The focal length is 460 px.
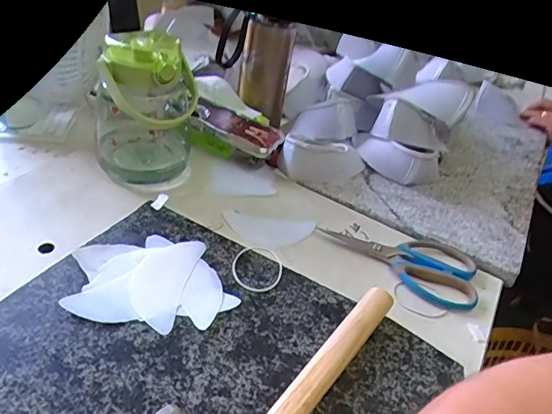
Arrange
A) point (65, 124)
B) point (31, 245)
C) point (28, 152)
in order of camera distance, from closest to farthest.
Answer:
point (31, 245) < point (28, 152) < point (65, 124)

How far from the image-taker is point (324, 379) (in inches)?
14.22

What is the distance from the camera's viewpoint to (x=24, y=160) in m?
0.609

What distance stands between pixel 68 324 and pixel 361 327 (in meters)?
0.251

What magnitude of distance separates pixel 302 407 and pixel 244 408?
0.150 feet

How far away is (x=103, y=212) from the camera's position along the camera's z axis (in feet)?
1.757

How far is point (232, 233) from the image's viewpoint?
1.786 ft

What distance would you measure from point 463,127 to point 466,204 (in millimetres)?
317

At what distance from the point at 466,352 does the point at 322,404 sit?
0.186 m

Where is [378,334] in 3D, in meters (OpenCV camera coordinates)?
(0.095, 0.119, 0.431)

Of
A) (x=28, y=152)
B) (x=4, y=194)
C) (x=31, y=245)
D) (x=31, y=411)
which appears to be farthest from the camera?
(x=28, y=152)

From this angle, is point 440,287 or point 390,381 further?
point 440,287

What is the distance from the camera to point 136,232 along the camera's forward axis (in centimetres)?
49.3

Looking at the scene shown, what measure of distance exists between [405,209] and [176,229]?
1.018 feet

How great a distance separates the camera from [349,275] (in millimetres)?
518

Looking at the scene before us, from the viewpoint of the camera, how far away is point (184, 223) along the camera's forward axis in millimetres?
516

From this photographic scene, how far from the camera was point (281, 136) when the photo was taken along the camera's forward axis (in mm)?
682

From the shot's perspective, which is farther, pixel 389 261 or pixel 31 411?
pixel 389 261

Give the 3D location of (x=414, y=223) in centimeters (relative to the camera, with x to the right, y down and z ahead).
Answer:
(18.1, 2.1, 60.8)

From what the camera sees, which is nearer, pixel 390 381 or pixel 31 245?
pixel 390 381

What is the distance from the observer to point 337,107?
716mm

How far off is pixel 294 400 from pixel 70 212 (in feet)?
1.106

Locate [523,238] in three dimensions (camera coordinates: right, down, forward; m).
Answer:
(0.317, 0.041, 0.594)
